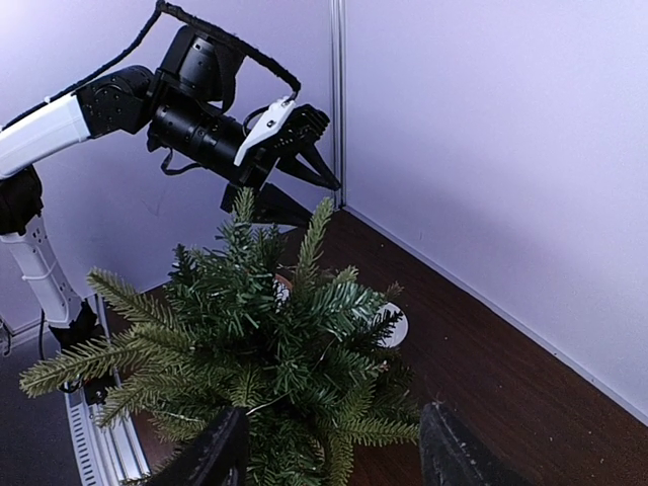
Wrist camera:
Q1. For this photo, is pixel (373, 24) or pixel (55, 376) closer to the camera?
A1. pixel (55, 376)

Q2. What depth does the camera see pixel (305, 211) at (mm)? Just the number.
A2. 336

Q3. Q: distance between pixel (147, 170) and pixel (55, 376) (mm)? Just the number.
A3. 630

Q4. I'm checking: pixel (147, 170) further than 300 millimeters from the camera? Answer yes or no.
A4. Yes.

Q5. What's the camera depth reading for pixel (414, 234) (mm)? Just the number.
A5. 844

